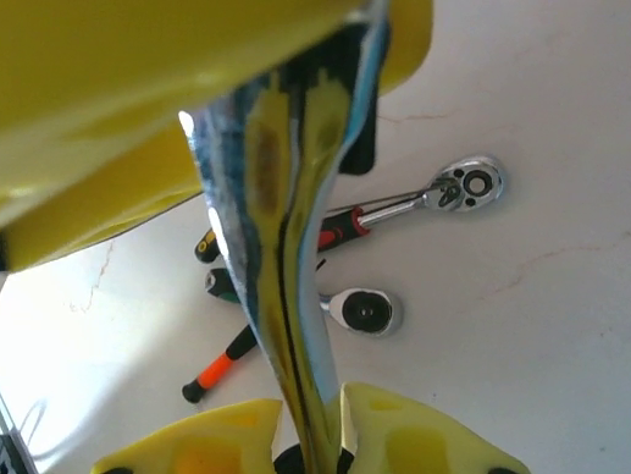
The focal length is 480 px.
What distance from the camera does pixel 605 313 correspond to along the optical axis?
0.703ft

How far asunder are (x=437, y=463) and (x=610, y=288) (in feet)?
0.62

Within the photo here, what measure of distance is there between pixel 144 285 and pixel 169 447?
37.1 cm

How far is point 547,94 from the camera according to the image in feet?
0.84

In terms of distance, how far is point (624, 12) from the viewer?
0.24m

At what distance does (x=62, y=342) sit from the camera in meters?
0.47

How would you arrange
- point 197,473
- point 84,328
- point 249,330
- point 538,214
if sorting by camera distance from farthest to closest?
point 84,328
point 249,330
point 538,214
point 197,473

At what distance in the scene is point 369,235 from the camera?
29.6 cm

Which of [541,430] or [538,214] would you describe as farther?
[538,214]

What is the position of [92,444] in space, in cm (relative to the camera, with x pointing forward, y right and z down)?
(40.3, -19.3, 17.9)

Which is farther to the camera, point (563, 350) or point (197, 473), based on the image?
point (563, 350)

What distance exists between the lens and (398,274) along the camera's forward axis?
277mm

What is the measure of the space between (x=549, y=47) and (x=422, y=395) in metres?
0.20

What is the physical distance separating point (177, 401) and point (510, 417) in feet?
0.78

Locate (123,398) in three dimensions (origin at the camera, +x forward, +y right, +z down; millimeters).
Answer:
(393, -160, 135)

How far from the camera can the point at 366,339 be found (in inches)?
10.96

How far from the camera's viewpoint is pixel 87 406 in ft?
1.38

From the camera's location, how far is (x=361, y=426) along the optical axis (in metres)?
0.07

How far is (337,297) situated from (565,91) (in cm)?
16.3

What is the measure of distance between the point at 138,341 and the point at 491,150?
31.2cm

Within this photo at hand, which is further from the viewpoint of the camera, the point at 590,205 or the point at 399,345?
the point at 399,345

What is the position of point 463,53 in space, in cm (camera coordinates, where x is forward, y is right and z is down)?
(29.1, 8.9, -11.1)

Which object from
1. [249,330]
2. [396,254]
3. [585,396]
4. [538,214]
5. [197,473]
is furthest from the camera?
[249,330]
